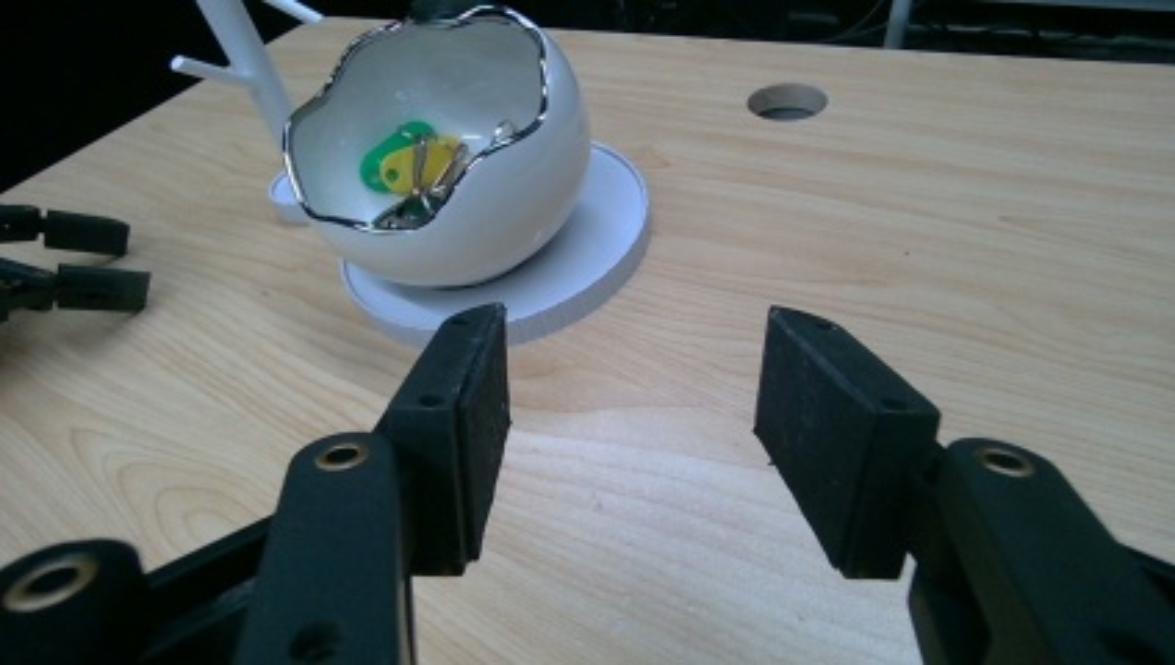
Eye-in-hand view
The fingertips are 0.115 m off the table.
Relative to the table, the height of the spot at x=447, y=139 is 0.045 m.
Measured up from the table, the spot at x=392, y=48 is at 0.097 m.
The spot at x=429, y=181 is 0.034 m above the table.
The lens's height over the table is 0.203 m.
